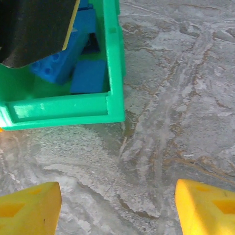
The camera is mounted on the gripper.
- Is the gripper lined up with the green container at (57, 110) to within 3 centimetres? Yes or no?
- No.
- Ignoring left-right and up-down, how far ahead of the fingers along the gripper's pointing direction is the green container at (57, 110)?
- About 9.1 centimetres.
